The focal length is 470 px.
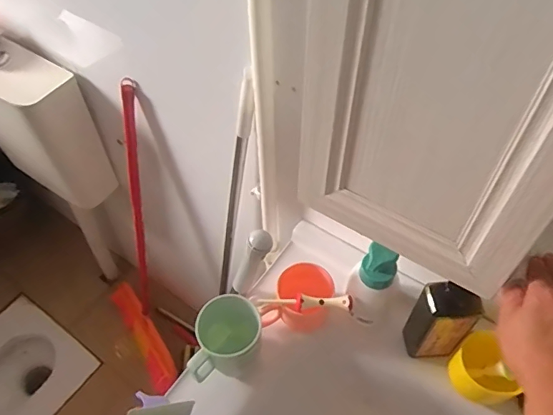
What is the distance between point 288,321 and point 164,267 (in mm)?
825

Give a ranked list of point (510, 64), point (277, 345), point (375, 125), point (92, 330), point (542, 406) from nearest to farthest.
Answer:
1. point (510, 64)
2. point (542, 406)
3. point (375, 125)
4. point (277, 345)
5. point (92, 330)

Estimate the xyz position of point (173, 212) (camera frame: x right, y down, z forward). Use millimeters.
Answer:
(-291, 13, 1301)

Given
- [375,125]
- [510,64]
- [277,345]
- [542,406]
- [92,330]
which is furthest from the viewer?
[92,330]

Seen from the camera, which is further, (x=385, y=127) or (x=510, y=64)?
(x=385, y=127)

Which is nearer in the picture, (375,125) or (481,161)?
(481,161)

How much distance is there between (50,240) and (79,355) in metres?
0.437

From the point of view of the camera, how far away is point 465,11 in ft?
0.994

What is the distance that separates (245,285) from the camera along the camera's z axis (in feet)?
2.163

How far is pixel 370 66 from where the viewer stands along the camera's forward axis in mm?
367

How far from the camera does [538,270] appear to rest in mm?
452

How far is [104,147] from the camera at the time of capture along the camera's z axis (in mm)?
1055

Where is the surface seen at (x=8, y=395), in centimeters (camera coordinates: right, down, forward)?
(-87.3, 61.3, 147.9)

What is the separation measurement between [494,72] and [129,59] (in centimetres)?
89.1

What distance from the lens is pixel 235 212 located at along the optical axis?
83.3 centimetres

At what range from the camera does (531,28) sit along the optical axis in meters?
0.286

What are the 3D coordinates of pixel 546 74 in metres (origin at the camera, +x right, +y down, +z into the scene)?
(0.166, -0.082, 0.295)

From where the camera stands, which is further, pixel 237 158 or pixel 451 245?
pixel 237 158

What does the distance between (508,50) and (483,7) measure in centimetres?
3.2

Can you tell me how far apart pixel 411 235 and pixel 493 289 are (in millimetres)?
88

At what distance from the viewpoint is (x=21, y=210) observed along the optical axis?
5.421 ft

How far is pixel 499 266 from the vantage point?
1.370 ft

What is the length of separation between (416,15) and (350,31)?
5.1cm
